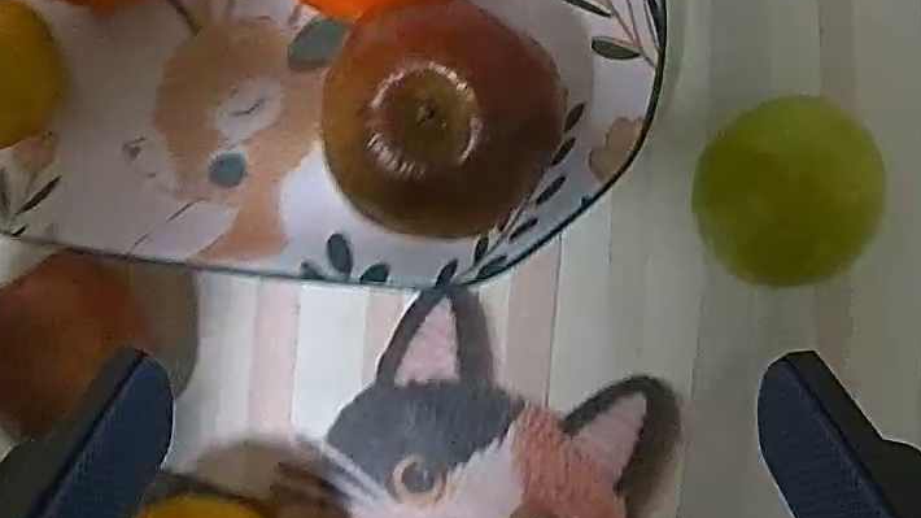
Input: Any idea how wide the apple is?
[A] 122 mm [B] 60 mm [C] 250 mm [D] 29 mm
Output: [B] 60 mm
